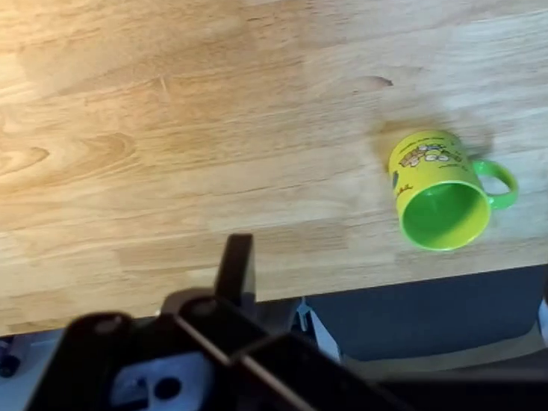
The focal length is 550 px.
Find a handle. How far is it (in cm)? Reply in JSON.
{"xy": [489, 168], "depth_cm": 56.2}
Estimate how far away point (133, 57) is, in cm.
53.0
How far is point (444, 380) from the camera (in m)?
0.10
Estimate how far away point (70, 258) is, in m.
0.68
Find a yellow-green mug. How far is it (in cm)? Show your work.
Location: (446, 203)
Edge pixels: (399, 142), (482, 231)
Size in the image = sqrt((482 - 399)^2 + (231 - 142)^2) = 122 px
Actual size: about 12.2 cm
Distance = focal length * actual size / size in the image = 550 * 12.2 / 122 = 55.0 cm
